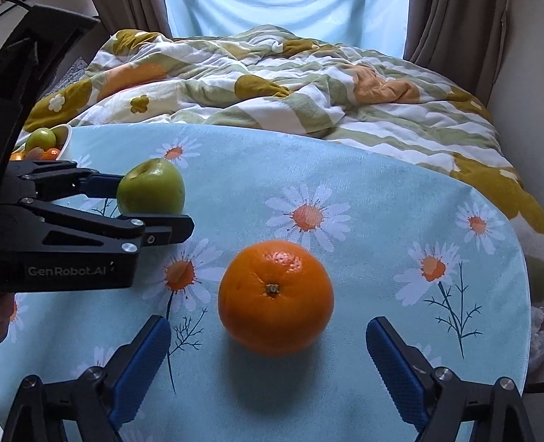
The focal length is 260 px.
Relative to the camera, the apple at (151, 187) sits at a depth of 0.15 metres.
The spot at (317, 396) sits 0.12 metres from the camera.
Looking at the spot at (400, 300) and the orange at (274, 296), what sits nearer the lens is the orange at (274, 296).
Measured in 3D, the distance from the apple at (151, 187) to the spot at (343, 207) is 0.14 metres.
